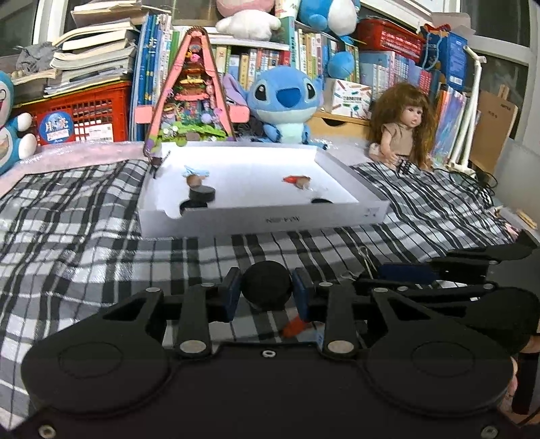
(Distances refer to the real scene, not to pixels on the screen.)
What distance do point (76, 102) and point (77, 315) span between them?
486mm

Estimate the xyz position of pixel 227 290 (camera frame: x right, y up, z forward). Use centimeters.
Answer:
(-1.8, -3.3, 10.4)

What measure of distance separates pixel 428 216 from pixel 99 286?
46.0cm

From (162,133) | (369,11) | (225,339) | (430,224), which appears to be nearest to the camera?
(225,339)

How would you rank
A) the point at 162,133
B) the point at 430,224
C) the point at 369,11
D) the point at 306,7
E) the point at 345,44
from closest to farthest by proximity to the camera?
the point at 430,224
the point at 162,133
the point at 306,7
the point at 345,44
the point at 369,11

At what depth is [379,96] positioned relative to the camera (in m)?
0.608

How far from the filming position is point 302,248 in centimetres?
25.5

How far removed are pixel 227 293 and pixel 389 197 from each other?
1.159ft

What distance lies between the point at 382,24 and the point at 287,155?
525 mm

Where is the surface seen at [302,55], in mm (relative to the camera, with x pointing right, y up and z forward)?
(90, 410, 561)

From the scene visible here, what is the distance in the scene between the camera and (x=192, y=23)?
0.620m

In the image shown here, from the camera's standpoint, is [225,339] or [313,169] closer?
[225,339]

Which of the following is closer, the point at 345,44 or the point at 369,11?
the point at 345,44

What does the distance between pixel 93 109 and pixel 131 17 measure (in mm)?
229

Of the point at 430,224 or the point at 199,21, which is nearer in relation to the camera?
the point at 430,224

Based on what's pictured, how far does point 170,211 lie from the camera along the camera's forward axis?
27.6cm

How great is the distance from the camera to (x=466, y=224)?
371 mm

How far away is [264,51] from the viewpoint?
20.03 inches

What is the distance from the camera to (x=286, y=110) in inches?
17.80

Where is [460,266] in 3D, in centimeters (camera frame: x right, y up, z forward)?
(16.0, -4.5, 16.2)

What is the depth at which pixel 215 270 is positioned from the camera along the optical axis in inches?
8.44

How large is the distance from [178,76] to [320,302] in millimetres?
433

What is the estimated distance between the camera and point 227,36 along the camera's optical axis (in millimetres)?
465
